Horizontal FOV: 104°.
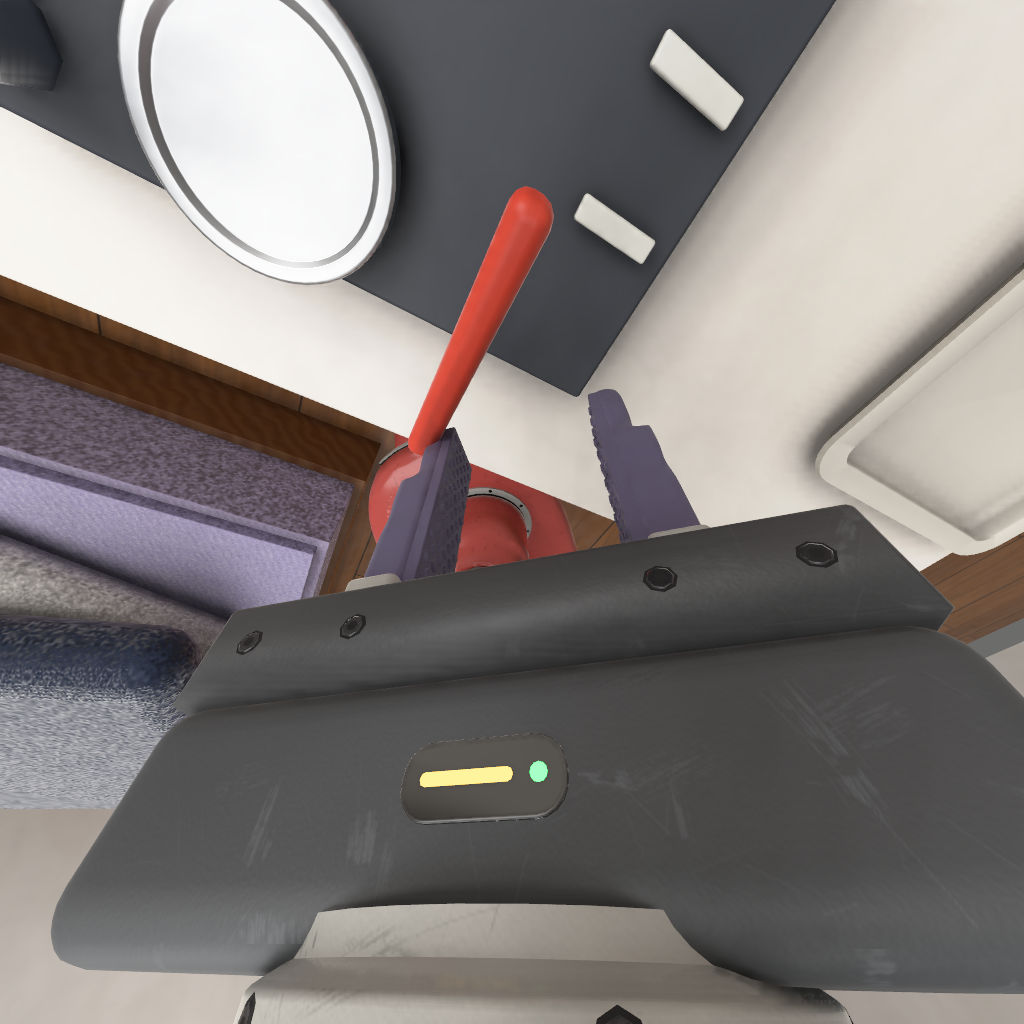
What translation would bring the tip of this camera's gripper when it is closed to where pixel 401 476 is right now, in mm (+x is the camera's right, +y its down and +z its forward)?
(-179, -26, 479)

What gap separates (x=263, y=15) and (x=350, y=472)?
92.4 cm

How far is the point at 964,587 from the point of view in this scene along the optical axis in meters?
1.636

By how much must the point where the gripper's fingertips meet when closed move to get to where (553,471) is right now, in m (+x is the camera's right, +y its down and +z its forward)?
(0.020, 0.005, 0.091)

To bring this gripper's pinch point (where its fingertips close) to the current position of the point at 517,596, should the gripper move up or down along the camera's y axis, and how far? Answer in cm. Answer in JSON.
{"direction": "down", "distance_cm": 4.3}

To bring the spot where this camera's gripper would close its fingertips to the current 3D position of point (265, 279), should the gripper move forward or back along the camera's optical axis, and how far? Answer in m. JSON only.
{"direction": "forward", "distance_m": 0.021}

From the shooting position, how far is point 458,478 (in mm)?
140

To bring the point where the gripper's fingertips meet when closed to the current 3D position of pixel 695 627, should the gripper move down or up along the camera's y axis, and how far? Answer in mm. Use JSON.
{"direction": "down", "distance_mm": 44}

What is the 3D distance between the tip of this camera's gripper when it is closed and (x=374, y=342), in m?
0.095

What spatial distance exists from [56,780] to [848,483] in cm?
139.2

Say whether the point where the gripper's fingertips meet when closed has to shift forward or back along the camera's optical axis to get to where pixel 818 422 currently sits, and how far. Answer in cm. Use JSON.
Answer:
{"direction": "forward", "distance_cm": 7.6}

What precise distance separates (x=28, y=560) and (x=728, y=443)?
1.103 meters

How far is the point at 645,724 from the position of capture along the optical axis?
4.4cm

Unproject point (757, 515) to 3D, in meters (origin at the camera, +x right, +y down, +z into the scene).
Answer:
(0.166, 0.002, 0.271)

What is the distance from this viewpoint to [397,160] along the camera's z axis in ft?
0.396

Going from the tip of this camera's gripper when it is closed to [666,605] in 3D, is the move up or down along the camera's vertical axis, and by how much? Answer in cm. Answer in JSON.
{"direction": "down", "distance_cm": 4.2}

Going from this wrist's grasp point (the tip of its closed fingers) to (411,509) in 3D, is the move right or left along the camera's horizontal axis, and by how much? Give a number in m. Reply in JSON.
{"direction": "left", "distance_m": 0.033}

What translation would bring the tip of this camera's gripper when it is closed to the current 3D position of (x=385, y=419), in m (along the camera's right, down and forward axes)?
(-0.073, -0.020, 0.065)

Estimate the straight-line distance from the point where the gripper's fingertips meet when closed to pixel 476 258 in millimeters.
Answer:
67

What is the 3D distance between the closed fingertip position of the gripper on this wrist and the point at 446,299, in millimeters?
62
